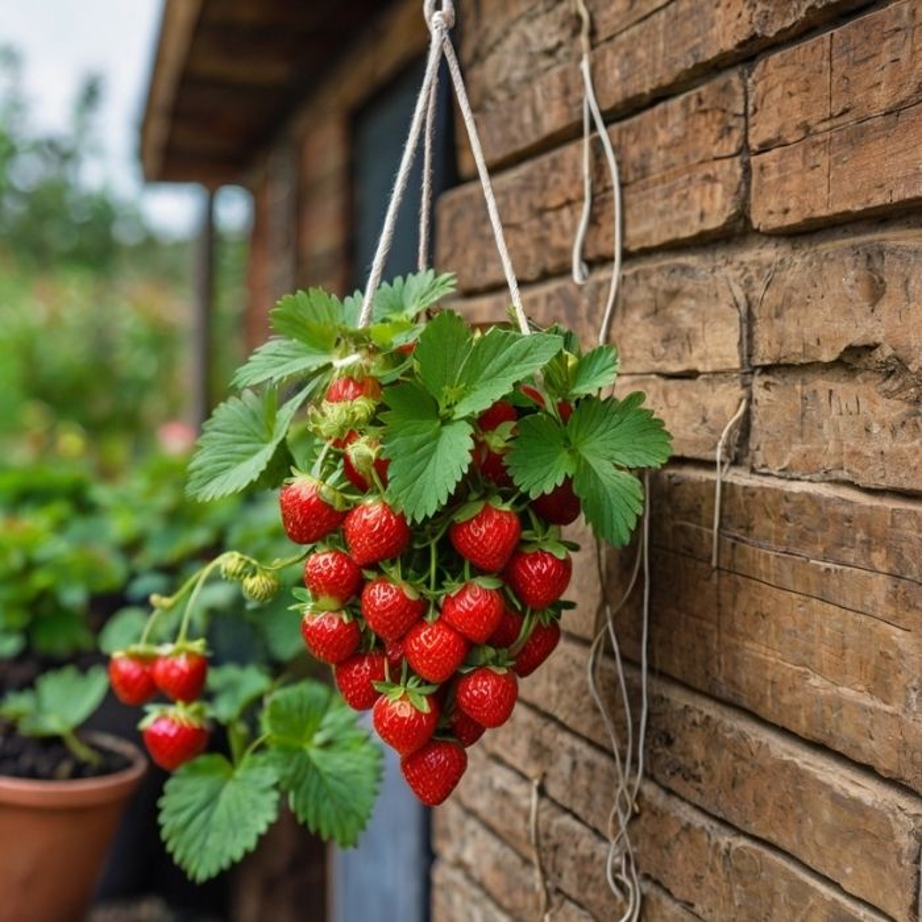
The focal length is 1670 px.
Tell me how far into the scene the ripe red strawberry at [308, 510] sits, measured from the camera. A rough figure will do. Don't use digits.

Eighty-six centimetres.

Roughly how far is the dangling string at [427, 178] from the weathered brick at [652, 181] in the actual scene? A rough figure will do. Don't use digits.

Thirteen centimetres.

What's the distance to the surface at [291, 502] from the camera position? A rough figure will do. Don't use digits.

Eighty-six centimetres.

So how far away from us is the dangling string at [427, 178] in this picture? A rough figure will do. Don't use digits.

Ninety-nine centimetres.

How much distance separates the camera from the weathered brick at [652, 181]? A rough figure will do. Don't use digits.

Ninety-nine centimetres.

